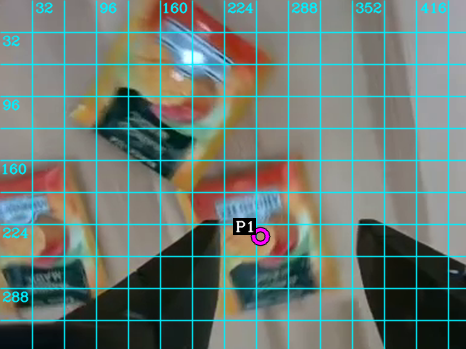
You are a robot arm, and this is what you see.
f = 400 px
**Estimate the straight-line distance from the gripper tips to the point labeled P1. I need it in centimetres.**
about 9.6 cm

